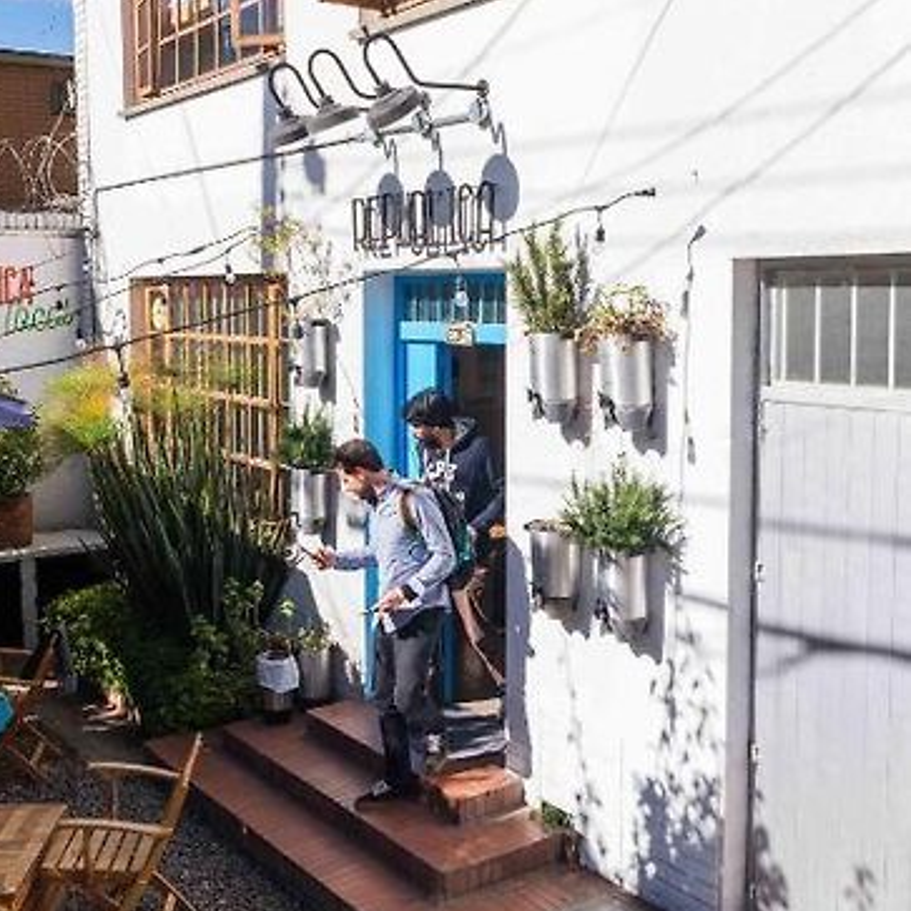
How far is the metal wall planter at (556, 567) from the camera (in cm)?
562.1
